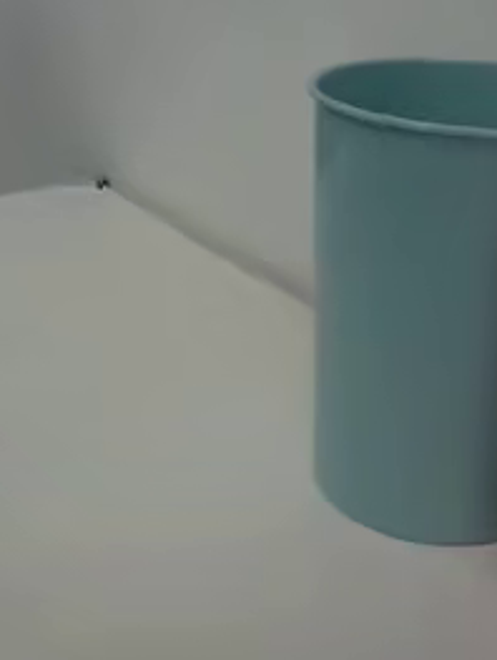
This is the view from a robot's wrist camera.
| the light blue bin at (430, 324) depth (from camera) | 0.46 metres |
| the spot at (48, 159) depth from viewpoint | 1.23 metres |
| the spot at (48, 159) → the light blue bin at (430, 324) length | 0.86 metres |
